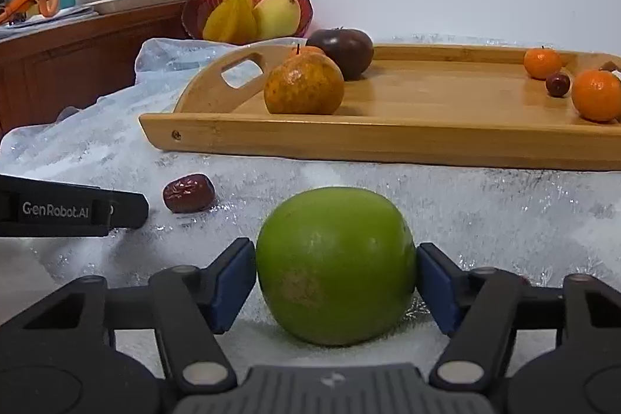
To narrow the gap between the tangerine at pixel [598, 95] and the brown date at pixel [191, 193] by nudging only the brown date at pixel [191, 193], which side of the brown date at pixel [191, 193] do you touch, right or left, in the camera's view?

left

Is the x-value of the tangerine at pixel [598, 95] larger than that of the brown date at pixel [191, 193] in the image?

yes

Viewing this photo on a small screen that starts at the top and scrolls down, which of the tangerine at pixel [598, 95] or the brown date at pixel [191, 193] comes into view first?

the tangerine

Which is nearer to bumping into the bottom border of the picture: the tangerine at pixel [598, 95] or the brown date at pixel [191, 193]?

the brown date

